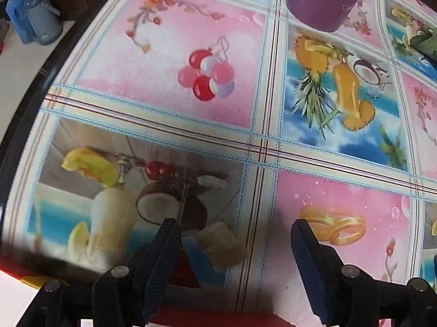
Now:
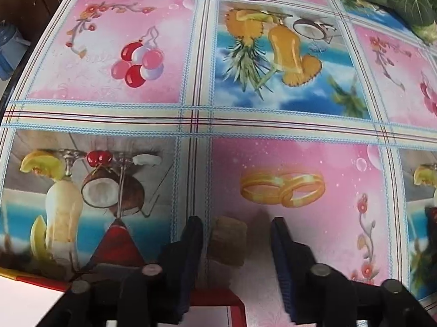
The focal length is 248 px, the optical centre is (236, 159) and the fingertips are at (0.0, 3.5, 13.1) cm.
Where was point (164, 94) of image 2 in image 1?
[234, 115]
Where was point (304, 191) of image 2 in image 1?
[349, 232]
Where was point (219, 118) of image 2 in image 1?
[286, 152]
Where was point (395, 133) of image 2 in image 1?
[424, 187]
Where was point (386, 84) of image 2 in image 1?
[423, 138]
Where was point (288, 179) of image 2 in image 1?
[338, 220]
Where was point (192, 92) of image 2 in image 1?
[262, 119]
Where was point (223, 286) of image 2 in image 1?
[268, 310]
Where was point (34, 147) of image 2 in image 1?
[82, 143]
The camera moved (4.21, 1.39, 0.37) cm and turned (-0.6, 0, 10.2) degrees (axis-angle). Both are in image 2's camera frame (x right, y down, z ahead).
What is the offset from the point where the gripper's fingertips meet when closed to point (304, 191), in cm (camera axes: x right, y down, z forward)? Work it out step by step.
In image 1: (349, 232)
Lens distortion: too large to triangulate
Depth by eye: about 14.8 cm
Right of the camera: about 4.2 cm
Down from the camera: about 2.0 cm
Offset = (right, down, depth) - fingertips = (4.2, 2.0, 14.8) - (0.0, 3.5, 13.1) = (4.2, -1.5, 1.7) cm
Between the fingers? no
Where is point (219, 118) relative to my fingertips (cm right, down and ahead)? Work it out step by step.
In image 1: (286, 152)
Lens distortion: small
Without the rotation = (286, 152) rotated by (0.6, 0, -10.2) degrees = (284, 141)
Shift in x = 284 - 219 = 65 px
Pixels from centre = 284 - 236 = 48 px
Depth = (focal length * move right - pixels from centre * move ahead) / shift = (248 * 4.21 - 48 * 0.37) / 65 = (1044.08 - 17.76) / 65 = 1026.32 / 65 = 15.8 cm
Right of the camera = (x - centre x) * depth / focal length = (219 - 236) * 15.8 / 248 = -1.1 cm
Down from the camera = (y - centre y) * depth / focal length = (118 - 159) * 15.8 / 248 = -2.6 cm
Offset = (right, down, depth) - fingertips = (-1.1, -2.6, 15.8) - (0.0, 3.5, 13.1) = (-1.1, -6.1, 2.7) cm
Between the fingers? no
